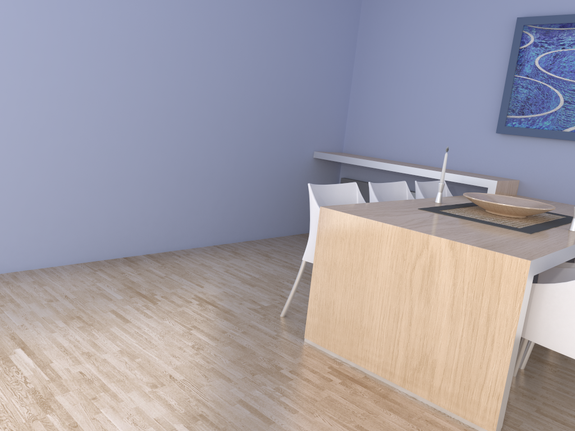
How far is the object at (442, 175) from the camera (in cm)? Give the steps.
Endpoints: (448, 147), (436, 203)
Real span ≈ 34.6 cm
Span in pixels = sqrt((448 - 436)^2 + (203 - 147)^2) = 57 px
Focal length ≈ 500 px
Distance from the camera = focal length * real span / span in pixels = 500 * 34.6 / 57 = 303.5 cm
